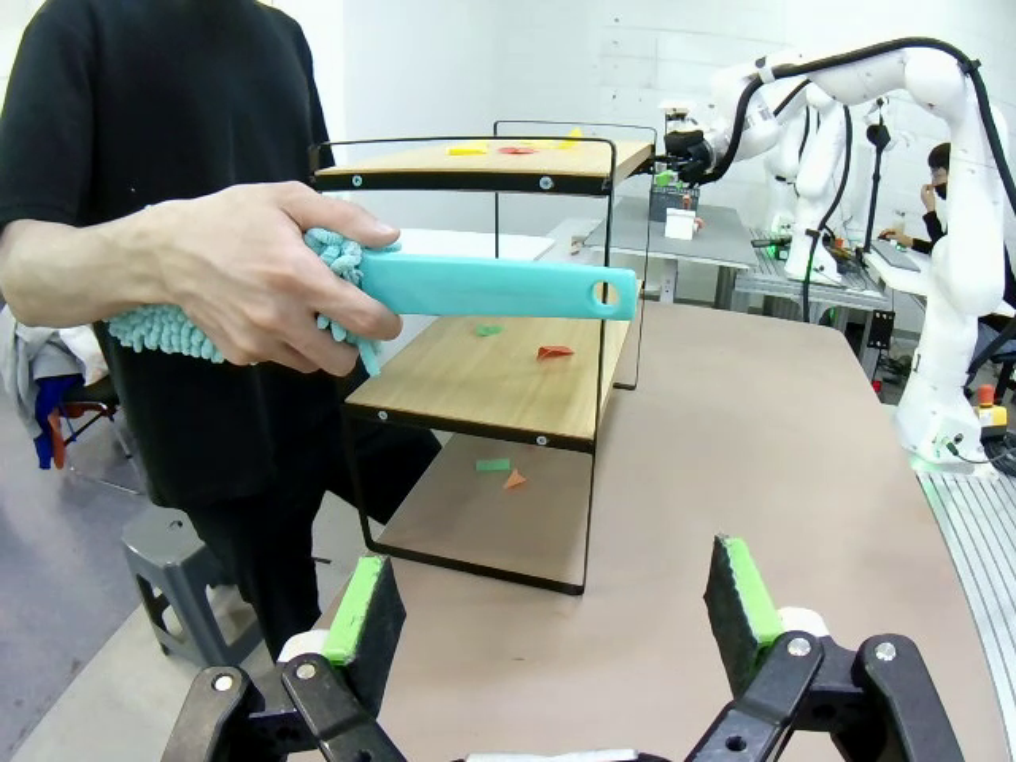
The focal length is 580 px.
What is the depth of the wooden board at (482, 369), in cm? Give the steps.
Real span ≈ 18.2 cm
Edges: (390, 361), (595, 380)
Span in pixels = √((595 - 390)² + (380 - 361)²) = 206 px
Distance from the camera = focal length × real span / span in pixels = 580 × 18.2 / 206 = 51.2 cm
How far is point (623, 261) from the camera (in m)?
2.01
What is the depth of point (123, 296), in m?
0.28
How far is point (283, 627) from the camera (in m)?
0.81
